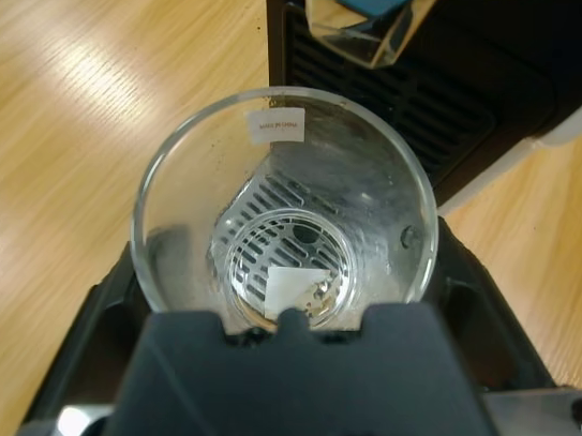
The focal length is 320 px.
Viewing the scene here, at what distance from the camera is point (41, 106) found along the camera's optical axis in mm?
215

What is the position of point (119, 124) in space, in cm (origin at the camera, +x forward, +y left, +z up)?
(21.3, 11.3, 6.1)

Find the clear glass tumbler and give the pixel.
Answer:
(286, 208)

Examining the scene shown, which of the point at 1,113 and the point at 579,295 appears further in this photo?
the point at 1,113

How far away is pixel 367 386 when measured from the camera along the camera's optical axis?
0.044 m

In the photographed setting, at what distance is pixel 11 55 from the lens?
232mm

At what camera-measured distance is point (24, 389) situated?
14.9 cm

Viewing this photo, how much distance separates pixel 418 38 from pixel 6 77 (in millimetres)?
277

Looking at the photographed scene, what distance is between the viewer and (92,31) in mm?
243

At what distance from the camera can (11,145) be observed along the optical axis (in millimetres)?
203

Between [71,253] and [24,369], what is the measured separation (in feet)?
0.208

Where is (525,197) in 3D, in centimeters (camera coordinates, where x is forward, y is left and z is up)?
(20.7, -14.9, 1.3)

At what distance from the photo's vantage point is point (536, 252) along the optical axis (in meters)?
0.193

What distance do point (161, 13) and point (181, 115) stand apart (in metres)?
0.096

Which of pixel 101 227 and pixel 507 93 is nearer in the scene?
pixel 507 93

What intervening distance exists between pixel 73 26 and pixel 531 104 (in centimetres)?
30.0

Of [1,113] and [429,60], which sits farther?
[1,113]

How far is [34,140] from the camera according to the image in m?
0.205
